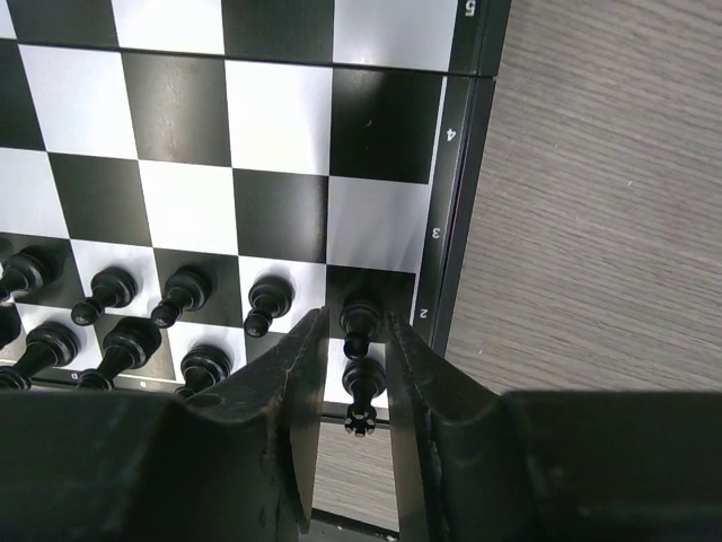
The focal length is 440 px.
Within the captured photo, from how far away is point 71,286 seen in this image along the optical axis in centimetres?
16.9

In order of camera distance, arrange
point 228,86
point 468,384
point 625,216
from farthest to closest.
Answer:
1. point 625,216
2. point 228,86
3. point 468,384

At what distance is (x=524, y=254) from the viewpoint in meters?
0.16

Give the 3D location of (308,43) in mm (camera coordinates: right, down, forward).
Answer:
(-15, -63, 123)

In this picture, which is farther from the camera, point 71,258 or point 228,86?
point 71,258

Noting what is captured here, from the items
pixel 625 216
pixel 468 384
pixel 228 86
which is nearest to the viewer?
pixel 468 384

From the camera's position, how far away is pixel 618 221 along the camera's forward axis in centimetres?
15.4

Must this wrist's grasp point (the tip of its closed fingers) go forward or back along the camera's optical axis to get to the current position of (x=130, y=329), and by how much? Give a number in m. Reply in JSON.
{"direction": "forward", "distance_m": 0.024}

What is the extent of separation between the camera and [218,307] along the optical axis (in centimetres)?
16.7

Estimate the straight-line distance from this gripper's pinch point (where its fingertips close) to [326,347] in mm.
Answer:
14

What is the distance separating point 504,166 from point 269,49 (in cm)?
8.3

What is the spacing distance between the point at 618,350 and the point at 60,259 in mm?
221

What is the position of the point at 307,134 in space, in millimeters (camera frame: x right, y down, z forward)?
(-17, -41, 134)

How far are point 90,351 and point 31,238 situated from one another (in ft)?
0.17

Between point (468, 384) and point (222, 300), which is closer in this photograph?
point (468, 384)

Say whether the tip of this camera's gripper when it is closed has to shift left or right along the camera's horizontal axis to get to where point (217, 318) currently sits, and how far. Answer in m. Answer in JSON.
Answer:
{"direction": "left", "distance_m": 0.053}

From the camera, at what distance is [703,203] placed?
5.84 inches

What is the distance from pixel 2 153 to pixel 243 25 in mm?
95

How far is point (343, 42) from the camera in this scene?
122 mm

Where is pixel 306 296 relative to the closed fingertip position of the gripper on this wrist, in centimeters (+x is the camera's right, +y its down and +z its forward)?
(-1.8, -0.9, 1.2)

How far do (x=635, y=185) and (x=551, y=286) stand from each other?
0.04m

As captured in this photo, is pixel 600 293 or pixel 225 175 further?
pixel 600 293

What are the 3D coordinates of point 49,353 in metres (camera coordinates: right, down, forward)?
(-0.123, 0.033, 0.171)

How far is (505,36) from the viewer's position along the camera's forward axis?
5.17 inches

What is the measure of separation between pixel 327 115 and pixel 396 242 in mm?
46

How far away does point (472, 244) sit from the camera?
0.16 m

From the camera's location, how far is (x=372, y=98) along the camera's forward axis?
128 mm
